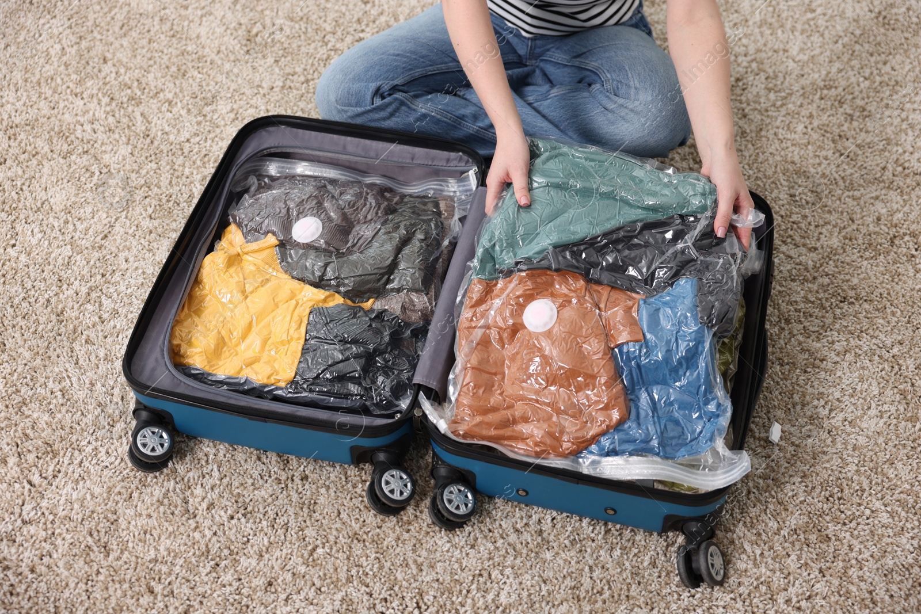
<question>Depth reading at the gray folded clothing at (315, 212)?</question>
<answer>127.1 centimetres</answer>
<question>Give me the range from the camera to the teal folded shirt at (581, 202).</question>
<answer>117.2 centimetres</answer>
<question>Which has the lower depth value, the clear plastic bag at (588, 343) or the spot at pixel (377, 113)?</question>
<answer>the clear plastic bag at (588, 343)</answer>
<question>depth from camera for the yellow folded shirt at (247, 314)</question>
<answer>120.9 centimetres</answer>
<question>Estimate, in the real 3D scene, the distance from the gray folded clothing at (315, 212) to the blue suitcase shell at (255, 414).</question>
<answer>30.3 centimetres</answer>
